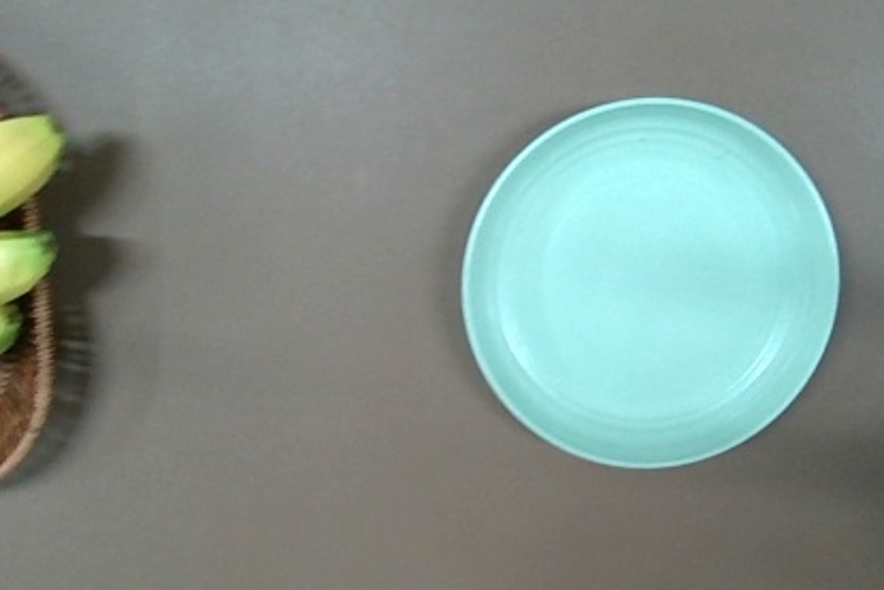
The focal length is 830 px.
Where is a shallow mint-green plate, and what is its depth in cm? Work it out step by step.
Location: (652, 271)
Endpoints: (463, 283), (838, 283)
Size in the image = 838 - 463 = 375 px
Physical size ~ 20.3 cm
Depth = focal length * physical size / size in the image = 830 * 20.3 / 375 = 44.9 cm
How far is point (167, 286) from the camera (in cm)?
48.0
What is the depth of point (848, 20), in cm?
42.4
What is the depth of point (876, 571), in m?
0.502
